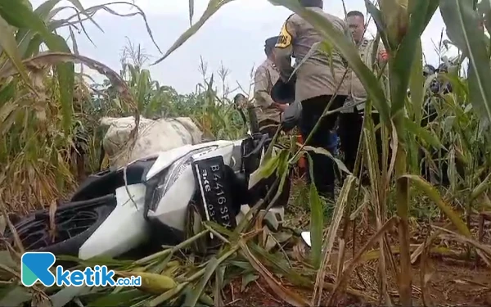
The motorcycle front fairing located at <141, 200> measures 0.4 metres across.
In real life, the license plate is about 0.3 metres long.
As far as I can tell, the license plate is 3.7 metres from the camera.
